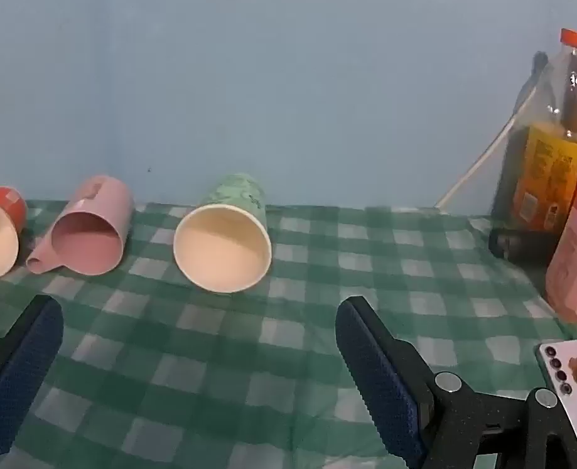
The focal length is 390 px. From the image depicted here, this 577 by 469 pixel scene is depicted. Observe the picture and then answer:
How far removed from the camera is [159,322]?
1.022 feet

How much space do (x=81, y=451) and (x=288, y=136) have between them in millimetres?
384

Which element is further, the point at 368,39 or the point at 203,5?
the point at 368,39

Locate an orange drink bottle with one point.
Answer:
[552,144]

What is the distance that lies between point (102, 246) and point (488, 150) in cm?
48.6

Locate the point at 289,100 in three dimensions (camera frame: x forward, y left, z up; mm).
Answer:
(425, -4, 152)

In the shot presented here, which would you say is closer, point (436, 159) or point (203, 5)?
point (203, 5)

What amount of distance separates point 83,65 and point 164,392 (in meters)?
0.38

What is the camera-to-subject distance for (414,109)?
17.13 inches

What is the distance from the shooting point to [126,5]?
35.1cm

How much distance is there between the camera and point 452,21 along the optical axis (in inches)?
14.81

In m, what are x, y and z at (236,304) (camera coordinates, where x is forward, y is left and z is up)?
(0.342, 0.045, -0.063)

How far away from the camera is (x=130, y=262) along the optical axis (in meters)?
0.38

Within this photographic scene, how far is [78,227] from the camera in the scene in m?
0.36

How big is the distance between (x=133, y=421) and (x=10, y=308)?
0.17 meters

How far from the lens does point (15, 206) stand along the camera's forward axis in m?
0.35

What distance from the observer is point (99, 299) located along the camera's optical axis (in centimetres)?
32.4

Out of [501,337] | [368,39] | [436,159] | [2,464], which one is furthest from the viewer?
[436,159]
